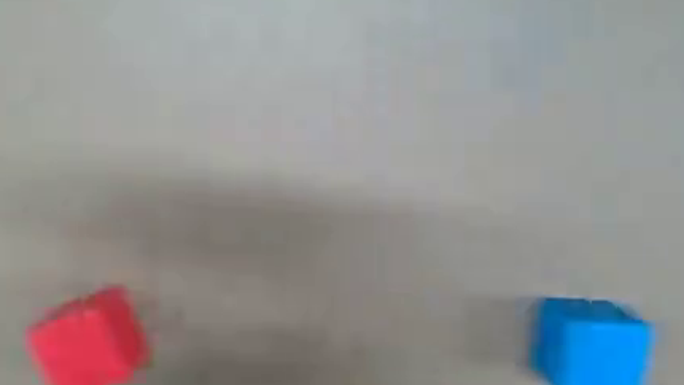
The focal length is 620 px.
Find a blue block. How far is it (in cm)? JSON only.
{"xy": [589, 349], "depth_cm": 25.9}
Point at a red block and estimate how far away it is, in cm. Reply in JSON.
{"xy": [89, 342], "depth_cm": 25.5}
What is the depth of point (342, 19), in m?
0.258
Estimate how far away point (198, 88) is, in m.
0.264
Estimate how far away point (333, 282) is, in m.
0.285
